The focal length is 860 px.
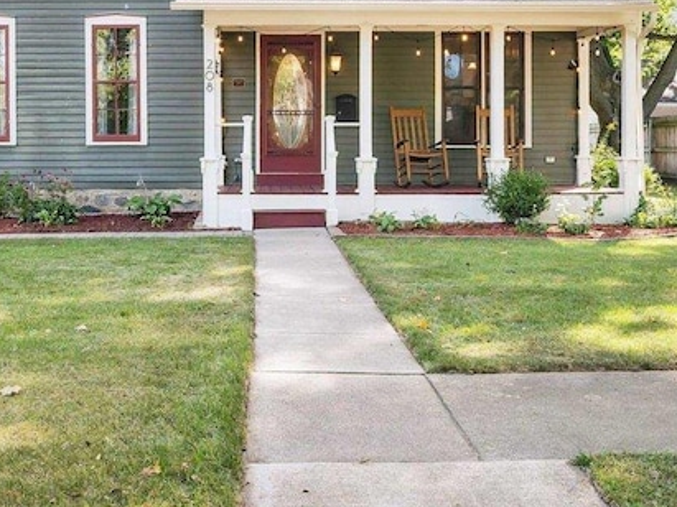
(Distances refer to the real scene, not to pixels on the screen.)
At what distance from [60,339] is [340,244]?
17.2ft

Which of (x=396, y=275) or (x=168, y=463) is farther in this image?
(x=396, y=275)

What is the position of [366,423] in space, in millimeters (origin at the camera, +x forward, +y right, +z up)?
(4403, 121, -823)

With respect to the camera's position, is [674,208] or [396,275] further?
[674,208]

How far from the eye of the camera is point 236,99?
14.0 metres

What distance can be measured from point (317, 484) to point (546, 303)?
3.80 meters

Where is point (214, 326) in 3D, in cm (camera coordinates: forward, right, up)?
(605, -88, -50)

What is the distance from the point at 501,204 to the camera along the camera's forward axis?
12.3 metres

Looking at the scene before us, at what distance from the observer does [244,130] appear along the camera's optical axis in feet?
40.9

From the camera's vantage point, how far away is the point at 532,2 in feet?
39.3

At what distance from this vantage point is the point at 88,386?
4.62 m

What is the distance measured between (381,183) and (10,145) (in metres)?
6.11

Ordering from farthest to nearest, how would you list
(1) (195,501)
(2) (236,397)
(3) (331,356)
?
(3) (331,356) → (2) (236,397) → (1) (195,501)

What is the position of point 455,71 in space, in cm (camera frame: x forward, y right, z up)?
(1451, 195, 311)

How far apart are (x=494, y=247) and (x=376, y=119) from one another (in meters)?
4.80

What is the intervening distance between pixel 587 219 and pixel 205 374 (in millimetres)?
8737

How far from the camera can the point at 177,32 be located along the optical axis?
42.5 ft

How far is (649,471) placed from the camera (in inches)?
149

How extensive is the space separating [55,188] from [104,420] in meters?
9.47

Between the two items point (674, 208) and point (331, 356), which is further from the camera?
point (674, 208)

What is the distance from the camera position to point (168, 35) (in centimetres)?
1296

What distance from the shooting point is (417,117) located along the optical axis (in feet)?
47.0

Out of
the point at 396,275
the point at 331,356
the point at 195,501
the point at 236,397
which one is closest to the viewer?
the point at 195,501
